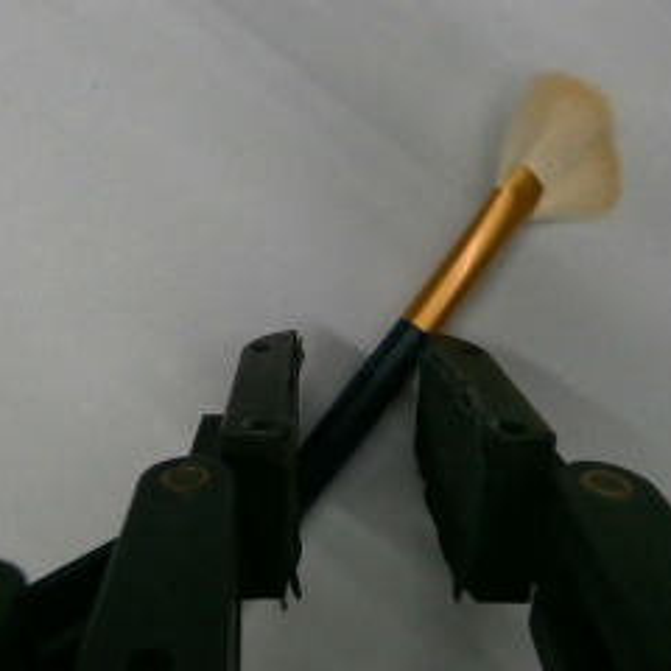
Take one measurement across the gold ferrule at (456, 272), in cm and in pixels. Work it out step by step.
Physical size ≈ 3.6 cm
Edges: (414, 325), (532, 177)
Apparent size = √((532 - 414)² + (325 - 177)²) = 189 px
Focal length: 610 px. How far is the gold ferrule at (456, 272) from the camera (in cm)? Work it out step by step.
Depth = focal length · physical size / apparent size = 610 · 3.6 / 189 = 11.6 cm
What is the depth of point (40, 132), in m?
0.123
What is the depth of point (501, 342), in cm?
11.2
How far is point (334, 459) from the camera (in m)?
0.109
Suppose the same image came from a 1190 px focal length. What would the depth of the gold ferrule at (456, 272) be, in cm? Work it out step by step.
Depth = focal length · physical size / apparent size = 1190 · 3.6 / 189 = 22.7 cm
